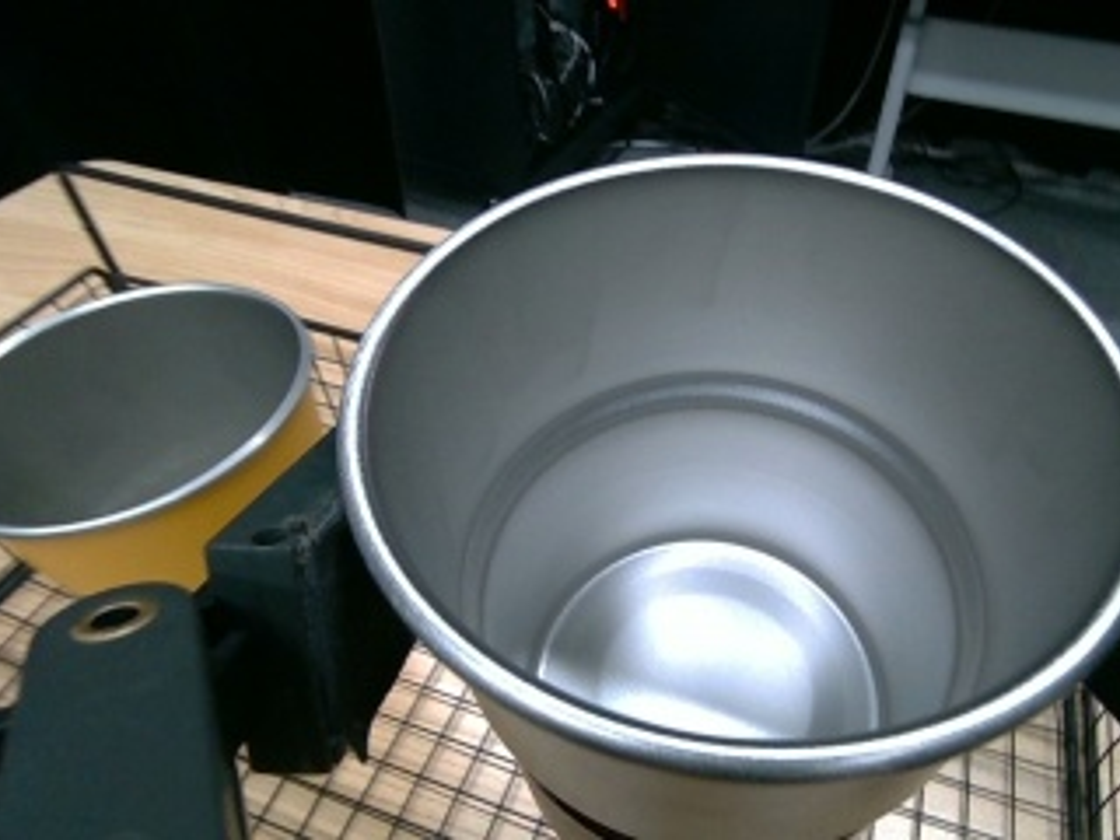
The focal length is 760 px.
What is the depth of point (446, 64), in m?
1.32
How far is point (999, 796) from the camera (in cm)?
22.6
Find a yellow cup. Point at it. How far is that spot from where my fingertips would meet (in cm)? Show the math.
Where the fingertips would meet: at (716, 463), depth ~ 11.2 cm
Yellow cup: at (113, 428), depth ~ 21.9 cm
Forward = object depth - fingertip depth = 21.9 - 11.2 = 10.7 cm
Right of the fingertips ~ -16.6 cm
Down from the fingertips ~ -0.4 cm
Distance = sqrt(forward**2 + right**2 + down**2) = sqrt(10.7**2 + (-16.6)**2 + (-0.4)**2) = 19.8 cm
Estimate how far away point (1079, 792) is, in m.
0.23
